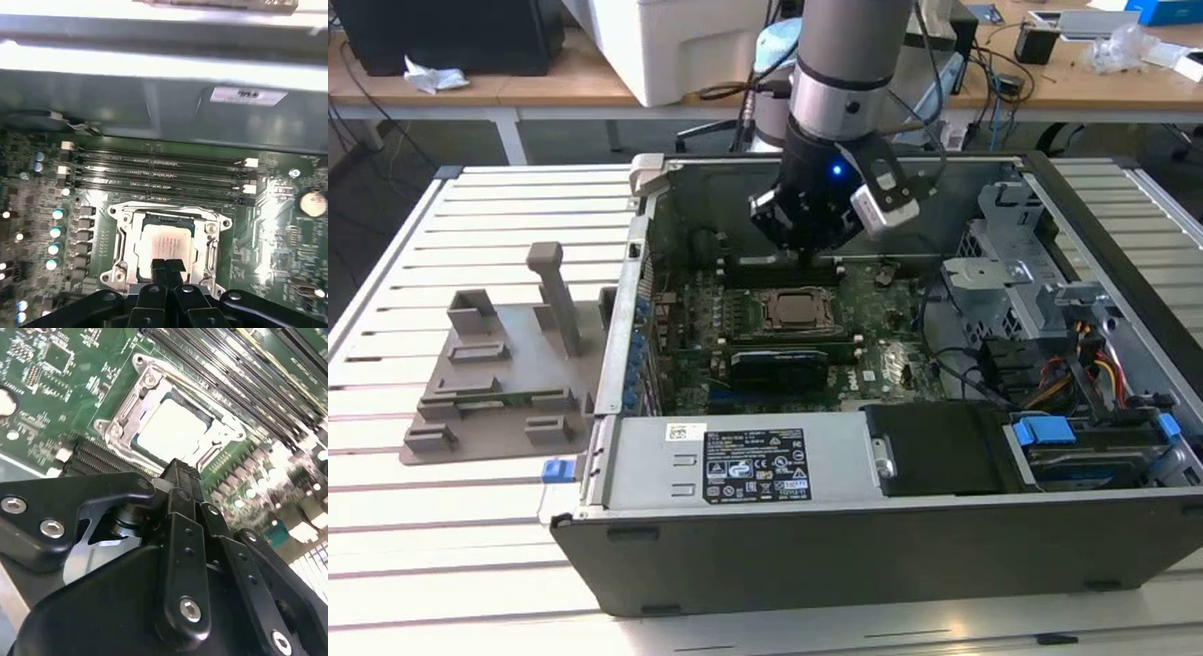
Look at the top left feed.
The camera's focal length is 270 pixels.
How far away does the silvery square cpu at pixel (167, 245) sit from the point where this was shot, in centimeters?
Around 22 cm.

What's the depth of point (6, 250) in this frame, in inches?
Around 9 in.

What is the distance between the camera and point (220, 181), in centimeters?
Around 23 cm.

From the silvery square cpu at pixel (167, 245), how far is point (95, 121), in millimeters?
Around 113 mm.

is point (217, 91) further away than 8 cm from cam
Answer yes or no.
Yes.

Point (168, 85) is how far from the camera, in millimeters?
Around 120 mm.

